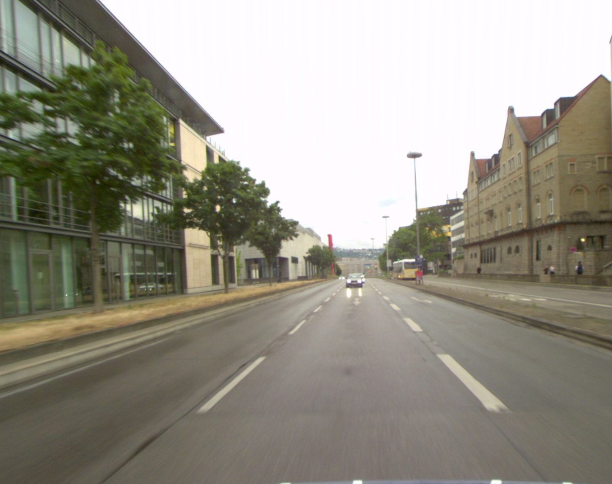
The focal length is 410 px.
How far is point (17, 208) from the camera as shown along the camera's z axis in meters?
21.5

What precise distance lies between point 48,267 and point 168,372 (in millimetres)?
17409

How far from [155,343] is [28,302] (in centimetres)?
1317

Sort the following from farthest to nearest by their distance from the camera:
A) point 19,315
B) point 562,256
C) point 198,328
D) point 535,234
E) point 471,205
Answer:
1. point 471,205
2. point 535,234
3. point 562,256
4. point 19,315
5. point 198,328

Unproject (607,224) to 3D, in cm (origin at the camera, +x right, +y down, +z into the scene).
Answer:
(3048, -185, 3796)

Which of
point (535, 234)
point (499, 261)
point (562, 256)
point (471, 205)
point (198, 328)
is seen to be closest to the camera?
point (198, 328)

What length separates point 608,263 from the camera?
3346 cm

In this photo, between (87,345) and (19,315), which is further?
(19,315)

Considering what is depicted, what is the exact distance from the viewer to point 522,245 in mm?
47784

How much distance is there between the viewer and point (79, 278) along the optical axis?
89.6 feet

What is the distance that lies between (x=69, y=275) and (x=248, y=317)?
497 inches

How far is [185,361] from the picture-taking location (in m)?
8.35

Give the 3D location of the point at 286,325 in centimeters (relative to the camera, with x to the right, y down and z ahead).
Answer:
(-53, 271, 1318)

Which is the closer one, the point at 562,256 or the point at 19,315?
the point at 19,315

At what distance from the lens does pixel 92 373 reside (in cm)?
763

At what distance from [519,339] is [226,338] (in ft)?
24.3

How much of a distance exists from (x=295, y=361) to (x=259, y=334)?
3.89 metres

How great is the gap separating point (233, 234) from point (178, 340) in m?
20.5

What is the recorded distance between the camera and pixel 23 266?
67.7 feet

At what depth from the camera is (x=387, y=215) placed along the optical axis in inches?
3025

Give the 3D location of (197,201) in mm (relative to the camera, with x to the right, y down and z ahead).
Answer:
(-6887, -2593, 28823)

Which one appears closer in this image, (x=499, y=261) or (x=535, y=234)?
(x=535, y=234)

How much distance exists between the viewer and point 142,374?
7352 millimetres
